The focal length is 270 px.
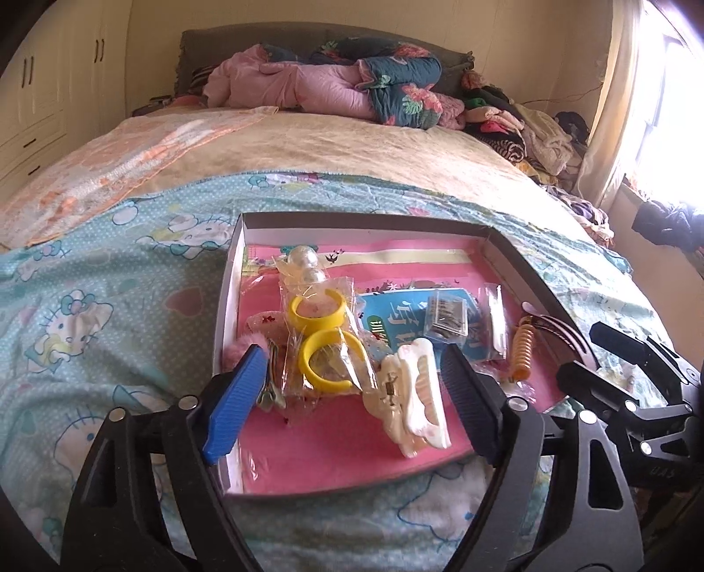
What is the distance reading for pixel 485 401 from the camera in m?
0.07

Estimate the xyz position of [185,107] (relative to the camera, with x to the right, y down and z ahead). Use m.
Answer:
(-0.918, -0.952, 1.057)

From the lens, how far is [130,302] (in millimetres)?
175

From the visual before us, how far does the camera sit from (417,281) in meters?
0.25

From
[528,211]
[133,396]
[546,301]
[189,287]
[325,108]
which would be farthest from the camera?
[325,108]

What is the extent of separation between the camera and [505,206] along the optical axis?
50.4cm

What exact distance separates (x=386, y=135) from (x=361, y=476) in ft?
2.91

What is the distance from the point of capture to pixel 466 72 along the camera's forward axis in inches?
55.16

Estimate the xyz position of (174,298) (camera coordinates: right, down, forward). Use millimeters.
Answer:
(-146, 15, 188)

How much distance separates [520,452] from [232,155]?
55.2 cm

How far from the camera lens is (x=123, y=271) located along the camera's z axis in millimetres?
195

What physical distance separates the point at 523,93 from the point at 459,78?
2.557 feet

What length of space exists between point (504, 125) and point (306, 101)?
44.99 inches

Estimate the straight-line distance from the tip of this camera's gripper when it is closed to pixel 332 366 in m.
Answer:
0.02

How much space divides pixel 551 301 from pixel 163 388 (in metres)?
0.34

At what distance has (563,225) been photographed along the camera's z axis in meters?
0.52

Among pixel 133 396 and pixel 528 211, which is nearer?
pixel 133 396

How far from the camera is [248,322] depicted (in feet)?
0.59

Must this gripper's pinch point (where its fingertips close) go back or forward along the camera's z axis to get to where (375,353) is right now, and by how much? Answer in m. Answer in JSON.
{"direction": "forward", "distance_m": 0.027}

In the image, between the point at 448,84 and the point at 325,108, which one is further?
the point at 448,84

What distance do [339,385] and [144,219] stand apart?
30.8cm

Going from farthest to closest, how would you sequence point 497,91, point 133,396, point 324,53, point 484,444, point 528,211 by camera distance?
point 497,91 > point 324,53 > point 528,211 > point 133,396 > point 484,444

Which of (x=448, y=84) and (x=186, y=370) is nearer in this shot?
(x=186, y=370)

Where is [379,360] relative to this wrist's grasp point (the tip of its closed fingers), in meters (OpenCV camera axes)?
(0.016, 0.012, 0.024)

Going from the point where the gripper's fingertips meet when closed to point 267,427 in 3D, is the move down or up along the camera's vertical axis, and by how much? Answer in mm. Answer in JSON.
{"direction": "down", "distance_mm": 51}

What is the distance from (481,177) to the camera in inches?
24.88

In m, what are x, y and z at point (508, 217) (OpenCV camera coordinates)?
(0.294, -0.117, 0.437)
